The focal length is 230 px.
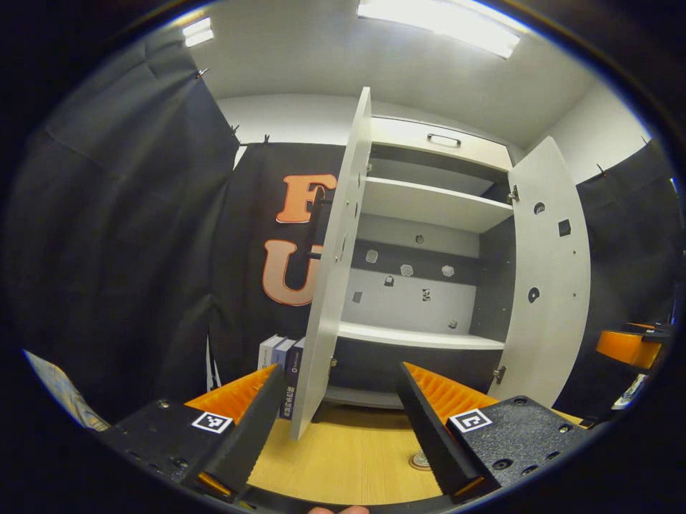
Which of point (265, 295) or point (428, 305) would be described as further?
point (265, 295)

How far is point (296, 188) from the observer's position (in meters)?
1.066

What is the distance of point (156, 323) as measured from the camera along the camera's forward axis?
1.889 ft

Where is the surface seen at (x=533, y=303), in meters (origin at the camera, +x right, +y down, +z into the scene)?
(0.456, 0.122, 0.395)

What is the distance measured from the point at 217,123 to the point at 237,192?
1.419 ft

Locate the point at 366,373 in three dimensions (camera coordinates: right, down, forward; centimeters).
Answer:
(7.7, 43.2, 65.9)

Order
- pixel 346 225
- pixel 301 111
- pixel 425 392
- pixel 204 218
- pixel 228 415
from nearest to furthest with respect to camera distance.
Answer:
1. pixel 228 415
2. pixel 425 392
3. pixel 346 225
4. pixel 204 218
5. pixel 301 111

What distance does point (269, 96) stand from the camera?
1709mm

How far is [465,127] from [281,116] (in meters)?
1.788

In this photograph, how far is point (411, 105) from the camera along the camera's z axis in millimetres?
1700

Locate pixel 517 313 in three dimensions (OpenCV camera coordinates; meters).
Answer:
(0.457, 0.164, 0.455)

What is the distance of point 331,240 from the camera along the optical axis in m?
0.292

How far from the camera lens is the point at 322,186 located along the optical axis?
106.1 centimetres

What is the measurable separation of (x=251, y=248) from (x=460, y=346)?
0.945m

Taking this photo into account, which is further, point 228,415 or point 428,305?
point 428,305

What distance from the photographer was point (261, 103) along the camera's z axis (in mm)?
1689

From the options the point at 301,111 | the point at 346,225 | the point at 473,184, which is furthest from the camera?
the point at 301,111

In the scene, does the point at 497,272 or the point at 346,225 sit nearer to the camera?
the point at 346,225

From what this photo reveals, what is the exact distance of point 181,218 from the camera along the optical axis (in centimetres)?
69.7

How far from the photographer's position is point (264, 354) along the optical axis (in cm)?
52.4

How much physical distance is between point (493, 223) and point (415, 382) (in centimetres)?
75.6

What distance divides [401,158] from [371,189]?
175mm

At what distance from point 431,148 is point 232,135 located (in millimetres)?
1008
